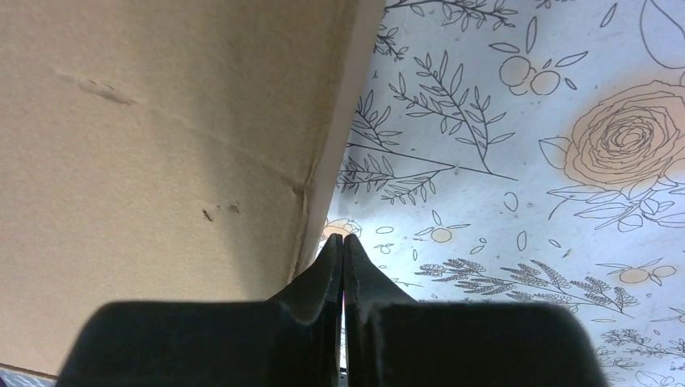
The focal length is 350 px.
Guess how far point (182, 108) is from the lens. Answer in centimetres.

approx. 12.0 cm

Guess how far point (377, 139) is from the lens. Answer in centimetres.

approx. 13.1 cm

Guess how far point (157, 194) is from the lens. Answer in centimetres.

approx. 13.5 cm

